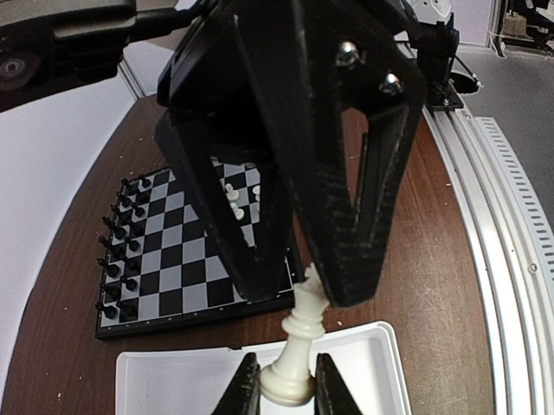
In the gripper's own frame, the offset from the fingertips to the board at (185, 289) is 0.119 meters left, 0.122 meters down and 0.191 meters forward.
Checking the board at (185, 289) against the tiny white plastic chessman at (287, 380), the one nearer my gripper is the tiny white plastic chessman.
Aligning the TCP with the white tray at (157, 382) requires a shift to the left.
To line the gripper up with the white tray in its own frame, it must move 0.193 meters down.
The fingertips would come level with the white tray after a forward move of 0.103 meters.
